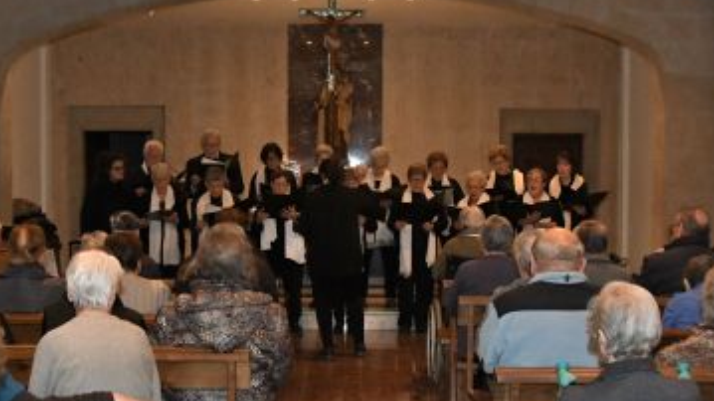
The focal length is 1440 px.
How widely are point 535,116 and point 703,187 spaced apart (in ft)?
19.4

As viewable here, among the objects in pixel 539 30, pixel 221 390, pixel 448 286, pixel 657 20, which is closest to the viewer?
pixel 221 390

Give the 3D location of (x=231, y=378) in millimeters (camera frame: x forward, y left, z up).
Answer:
(5602, 489, -694)

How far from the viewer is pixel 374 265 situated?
638 inches

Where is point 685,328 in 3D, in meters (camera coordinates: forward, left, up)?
(6.62, -1.50, -0.59)

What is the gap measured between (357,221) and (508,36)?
8536 mm

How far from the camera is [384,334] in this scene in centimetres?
1315

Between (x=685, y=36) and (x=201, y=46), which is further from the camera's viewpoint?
(x=201, y=46)

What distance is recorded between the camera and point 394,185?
13398mm

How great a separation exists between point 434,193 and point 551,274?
701 cm

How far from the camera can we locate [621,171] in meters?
18.2

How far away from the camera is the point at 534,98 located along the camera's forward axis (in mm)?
19553

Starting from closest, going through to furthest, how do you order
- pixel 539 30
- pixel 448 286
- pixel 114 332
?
pixel 114 332 < pixel 448 286 < pixel 539 30

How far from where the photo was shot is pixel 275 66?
19778 mm

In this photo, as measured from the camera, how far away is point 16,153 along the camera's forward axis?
16648mm

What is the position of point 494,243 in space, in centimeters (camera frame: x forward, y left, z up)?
(902, -85, -27)

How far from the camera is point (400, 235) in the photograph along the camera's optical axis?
13.0m

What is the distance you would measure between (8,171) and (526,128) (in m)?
7.90

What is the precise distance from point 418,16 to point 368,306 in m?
5.80

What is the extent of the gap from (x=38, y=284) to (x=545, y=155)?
41.8 ft

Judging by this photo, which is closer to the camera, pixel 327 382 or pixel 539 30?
pixel 327 382

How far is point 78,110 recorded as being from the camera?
64.6 feet

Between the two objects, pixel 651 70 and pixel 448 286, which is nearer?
pixel 448 286
